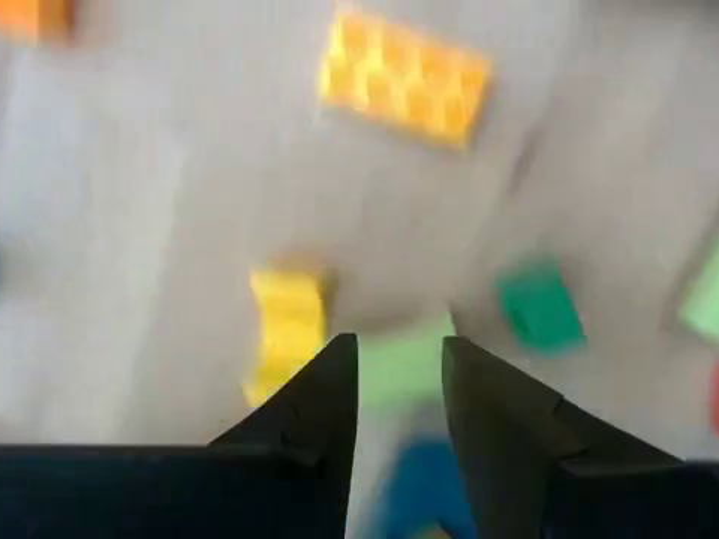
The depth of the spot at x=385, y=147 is 21.7 cm.
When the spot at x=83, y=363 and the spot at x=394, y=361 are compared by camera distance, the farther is the spot at x=83, y=363.
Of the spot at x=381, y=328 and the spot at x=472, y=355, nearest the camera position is the spot at x=472, y=355.
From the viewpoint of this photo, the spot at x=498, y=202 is 21.8 cm away.
